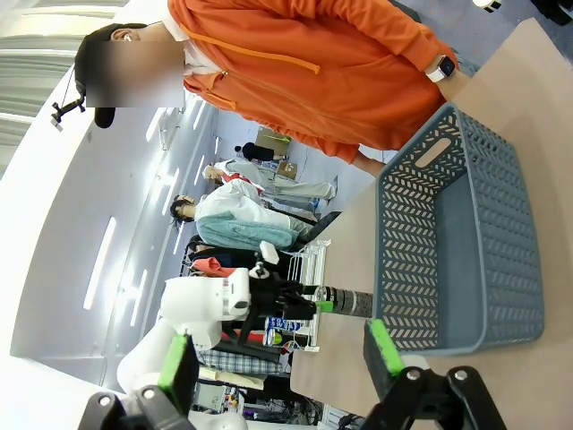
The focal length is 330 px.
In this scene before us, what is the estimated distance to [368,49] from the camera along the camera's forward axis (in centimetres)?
53.9

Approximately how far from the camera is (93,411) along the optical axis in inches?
2.88

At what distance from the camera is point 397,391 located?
3.40 inches

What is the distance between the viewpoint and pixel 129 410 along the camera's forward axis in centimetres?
8.1

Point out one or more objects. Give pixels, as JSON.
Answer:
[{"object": "basket", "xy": [403, 269]}, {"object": "black can", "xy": [352, 303]}]

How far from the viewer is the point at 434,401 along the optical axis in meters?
0.08

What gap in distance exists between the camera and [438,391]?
3.36 inches

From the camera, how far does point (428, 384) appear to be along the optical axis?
0.297 feet
